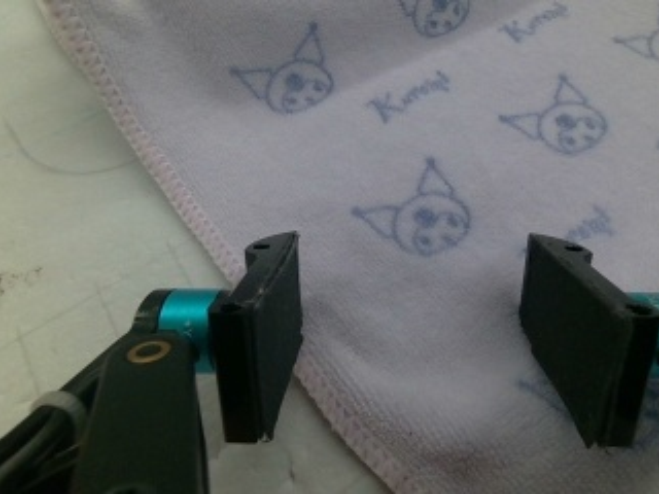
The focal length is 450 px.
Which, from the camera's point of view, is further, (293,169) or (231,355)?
(293,169)

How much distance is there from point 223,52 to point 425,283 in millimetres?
87

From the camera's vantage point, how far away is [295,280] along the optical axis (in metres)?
0.09

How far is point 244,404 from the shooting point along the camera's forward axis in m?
0.07

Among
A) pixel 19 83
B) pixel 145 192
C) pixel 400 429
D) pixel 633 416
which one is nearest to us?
pixel 633 416

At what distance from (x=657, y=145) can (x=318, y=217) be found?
10.1 centimetres

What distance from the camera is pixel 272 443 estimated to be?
0.320 ft

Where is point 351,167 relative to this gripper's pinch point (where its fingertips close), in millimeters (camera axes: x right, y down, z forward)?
(-14, -28, 1)

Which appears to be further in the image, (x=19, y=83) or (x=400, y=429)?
(x=19, y=83)

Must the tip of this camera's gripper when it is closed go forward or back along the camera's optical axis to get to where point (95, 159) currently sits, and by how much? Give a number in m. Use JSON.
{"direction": "forward", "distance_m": 0.024}

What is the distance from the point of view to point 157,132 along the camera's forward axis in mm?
120

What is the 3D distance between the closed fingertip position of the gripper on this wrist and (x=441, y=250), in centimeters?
1.6

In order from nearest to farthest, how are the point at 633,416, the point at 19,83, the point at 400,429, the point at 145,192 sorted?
the point at 633,416 < the point at 400,429 < the point at 145,192 < the point at 19,83

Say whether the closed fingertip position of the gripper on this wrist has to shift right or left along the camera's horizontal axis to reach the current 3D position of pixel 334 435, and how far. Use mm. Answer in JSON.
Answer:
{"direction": "left", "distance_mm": 18}

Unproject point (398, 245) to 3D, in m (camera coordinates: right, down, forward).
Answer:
(0.016, 0.000, 0.100)

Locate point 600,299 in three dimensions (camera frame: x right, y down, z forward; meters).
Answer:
(0.043, 0.008, 0.068)

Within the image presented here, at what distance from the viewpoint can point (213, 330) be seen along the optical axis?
0.226 ft

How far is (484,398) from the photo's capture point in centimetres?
8.5

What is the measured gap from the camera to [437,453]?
9.4cm

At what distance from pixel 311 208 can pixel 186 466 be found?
6.7 cm

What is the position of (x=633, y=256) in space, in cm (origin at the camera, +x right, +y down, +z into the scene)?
(7.3, 0.2, 10.0)

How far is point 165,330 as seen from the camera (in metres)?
0.08

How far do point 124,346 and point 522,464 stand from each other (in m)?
0.08

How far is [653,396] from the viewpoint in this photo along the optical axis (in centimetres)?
8.1

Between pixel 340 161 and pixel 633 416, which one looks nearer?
pixel 633 416

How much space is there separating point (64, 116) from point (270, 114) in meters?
0.07

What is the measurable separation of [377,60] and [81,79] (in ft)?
0.32
